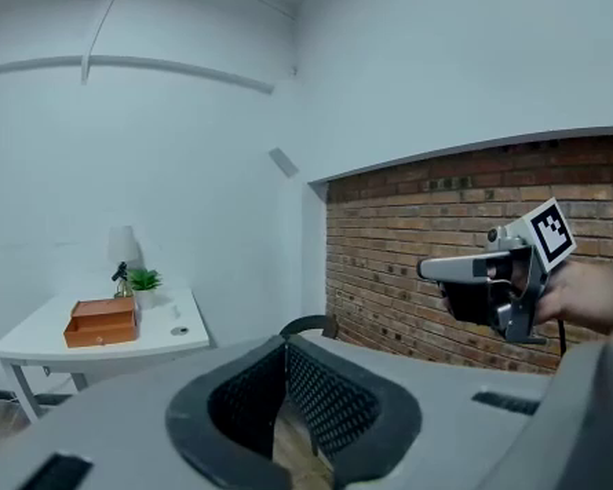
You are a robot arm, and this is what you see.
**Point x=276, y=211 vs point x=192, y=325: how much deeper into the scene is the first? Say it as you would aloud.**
seventy-three centimetres

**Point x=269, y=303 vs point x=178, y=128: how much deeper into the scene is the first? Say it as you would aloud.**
forty-eight centimetres

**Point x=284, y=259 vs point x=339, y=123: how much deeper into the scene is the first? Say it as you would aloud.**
thirty-nine centimetres

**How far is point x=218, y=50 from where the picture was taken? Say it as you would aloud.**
ninety-nine centimetres

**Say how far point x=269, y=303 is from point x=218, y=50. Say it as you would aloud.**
one hundred eighty-four centimetres

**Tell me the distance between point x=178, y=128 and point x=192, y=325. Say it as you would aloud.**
one hundred ten centimetres

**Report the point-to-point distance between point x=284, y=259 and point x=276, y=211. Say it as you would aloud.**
thirty-six centimetres

